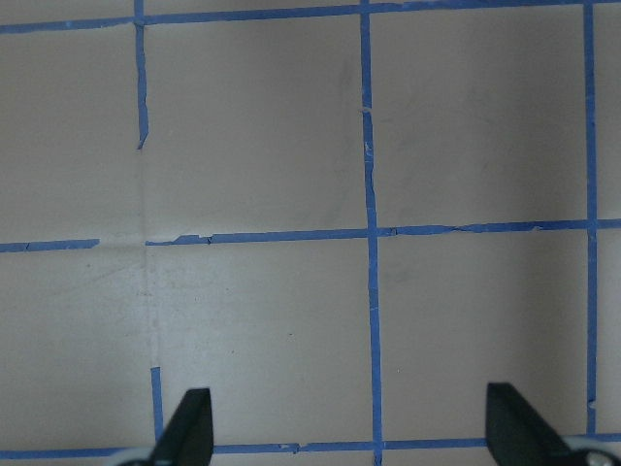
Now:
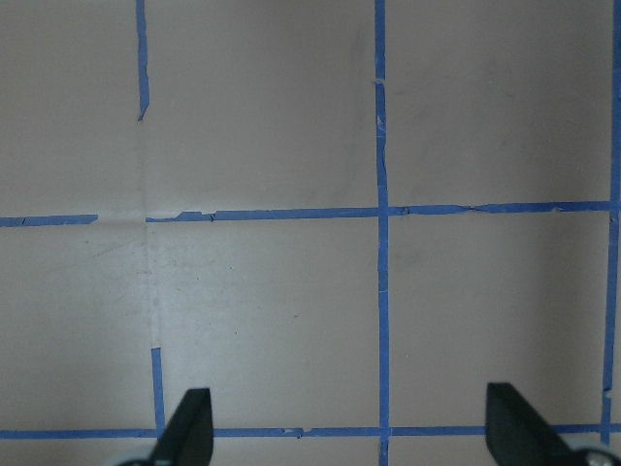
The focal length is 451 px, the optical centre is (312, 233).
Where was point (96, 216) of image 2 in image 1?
[97, 241]
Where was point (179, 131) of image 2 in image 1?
[176, 159]
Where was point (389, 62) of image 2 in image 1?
[375, 92]
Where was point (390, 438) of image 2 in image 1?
[383, 452]
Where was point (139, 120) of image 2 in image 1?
[138, 149]
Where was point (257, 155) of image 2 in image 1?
[251, 181]
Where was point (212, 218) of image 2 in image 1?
[208, 241]
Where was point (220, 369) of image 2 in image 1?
[218, 387]
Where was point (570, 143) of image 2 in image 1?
[547, 165]
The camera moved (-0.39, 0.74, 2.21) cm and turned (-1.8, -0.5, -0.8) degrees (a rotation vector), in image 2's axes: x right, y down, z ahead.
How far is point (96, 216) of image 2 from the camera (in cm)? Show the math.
Same point in image 1: (97, 241)
Lens distortion: small
Corrected for the turn = (97, 241) rotated by (1.8, 0.5, 0.8) degrees = (102, 224)
Parallax in y = 224 - 216 = 8 px, too small to triangulate
Estimated depth ~ 48.0 cm
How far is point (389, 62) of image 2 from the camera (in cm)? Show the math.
Same point in image 1: (375, 92)
Lens distortion: small
Corrected for the turn = (375, 92) rotated by (1.8, 0.5, 0.8) degrees = (382, 77)
Parallax in y = 77 - 62 = 15 px
Pixels from centre = 77 - 233 = -156 px
Depth = (focal length * move down - pixels from centre * move ahead) / parallax = (451 * 0.74 - (-156) * 2.21) / 15 = (333.74 - (-344.76)) / 15 = 678.5 / 15 = 45.2 cm
